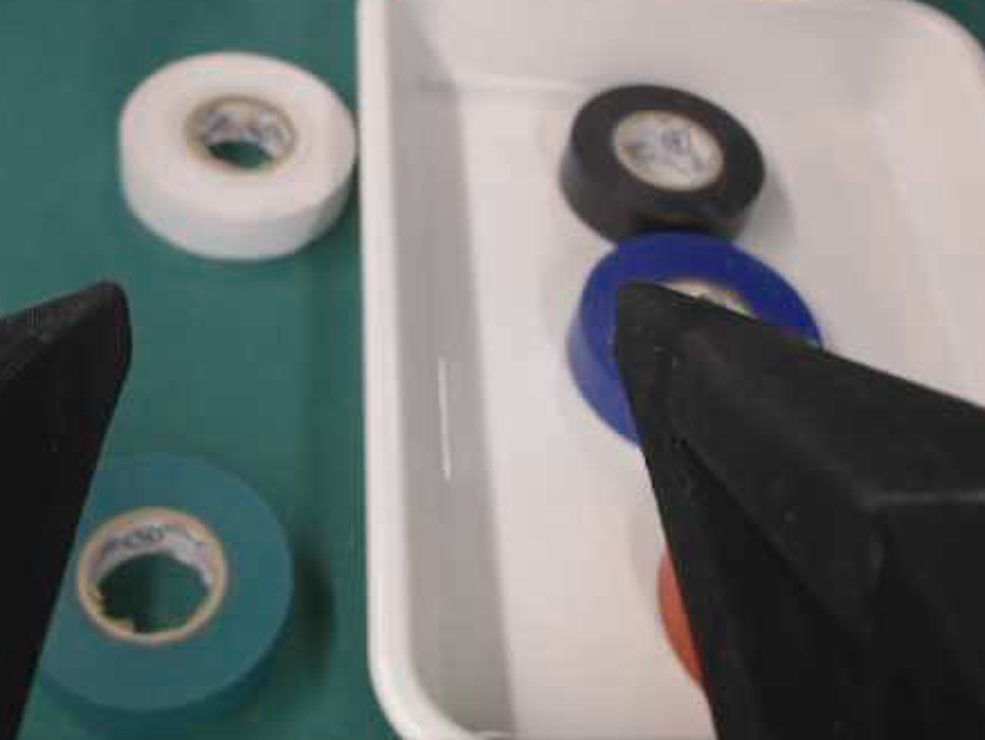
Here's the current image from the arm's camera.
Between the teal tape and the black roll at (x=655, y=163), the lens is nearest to the teal tape.
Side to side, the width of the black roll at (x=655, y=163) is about 7 cm.
